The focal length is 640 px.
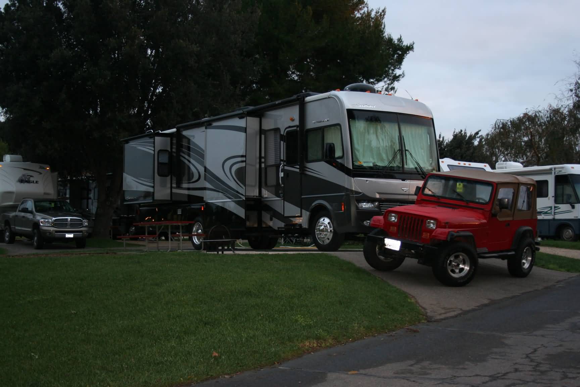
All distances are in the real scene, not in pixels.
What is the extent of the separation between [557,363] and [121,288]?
624 cm

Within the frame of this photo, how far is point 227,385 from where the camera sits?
6.56 meters

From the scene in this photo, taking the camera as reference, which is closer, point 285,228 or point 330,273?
point 330,273

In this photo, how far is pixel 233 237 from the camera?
16984 mm

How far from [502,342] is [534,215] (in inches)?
241

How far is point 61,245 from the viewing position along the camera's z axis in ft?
84.3

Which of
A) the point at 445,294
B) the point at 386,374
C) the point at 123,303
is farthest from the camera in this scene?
the point at 445,294

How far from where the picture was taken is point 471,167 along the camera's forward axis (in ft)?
83.0

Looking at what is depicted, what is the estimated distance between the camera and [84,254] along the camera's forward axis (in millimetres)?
15711

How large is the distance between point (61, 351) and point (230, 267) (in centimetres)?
475

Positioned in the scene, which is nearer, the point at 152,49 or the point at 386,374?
the point at 386,374

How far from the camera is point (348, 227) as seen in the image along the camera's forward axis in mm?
13812

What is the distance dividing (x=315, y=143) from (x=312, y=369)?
8.29 metres

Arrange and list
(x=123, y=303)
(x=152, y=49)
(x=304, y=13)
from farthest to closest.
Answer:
(x=304, y=13) → (x=152, y=49) → (x=123, y=303)

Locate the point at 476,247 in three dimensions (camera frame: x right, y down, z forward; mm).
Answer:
(3511, 1006, 11977)

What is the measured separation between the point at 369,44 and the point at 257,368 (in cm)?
2708

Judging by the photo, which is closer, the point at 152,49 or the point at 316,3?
the point at 152,49

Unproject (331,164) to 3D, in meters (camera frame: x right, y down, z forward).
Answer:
(0.92, -0.65, 14.15)

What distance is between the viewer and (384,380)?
6.41 meters

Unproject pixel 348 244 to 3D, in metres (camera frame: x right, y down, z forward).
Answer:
(1.93, 1.70, 21.11)

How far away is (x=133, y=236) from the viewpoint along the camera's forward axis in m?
18.6

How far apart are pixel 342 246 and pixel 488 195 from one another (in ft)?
25.5

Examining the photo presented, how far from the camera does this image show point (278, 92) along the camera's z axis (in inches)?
1272
